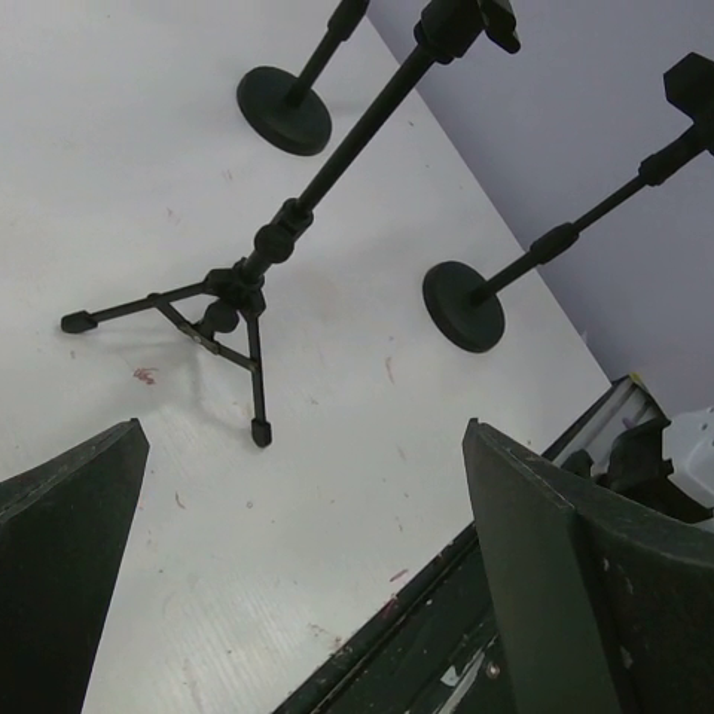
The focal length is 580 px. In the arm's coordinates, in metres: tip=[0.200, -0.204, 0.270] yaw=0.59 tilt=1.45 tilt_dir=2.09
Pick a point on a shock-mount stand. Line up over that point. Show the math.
Shock-mount stand: at (451, 23)
Where the gripper would land: (82, 594)
Error right in the image ≈ 0.035 m
Error up in the image ≈ 0.163 m
Image right, in the arm's axes = (cos(yaw), sin(yaw)) = (cos(0.59), sin(0.59)) = (0.831, 0.556)
Image up, in the arm's axes = (-sin(yaw), cos(yaw)) = (-0.556, 0.831)
Move = error right * image right + error up * image up = 0.035 * (0.831, 0.556) + 0.163 * (-0.556, 0.831) = (-0.062, 0.155) m
Goal = tip + move = (0.200, -0.204) + (-0.062, 0.155) = (0.138, -0.049) m
Length of the move = sqrt((-0.062)^2 + 0.155^2) = 0.167 m
Lined up before the move (within 0.02 m)? 0.167 >= 0.02, so no
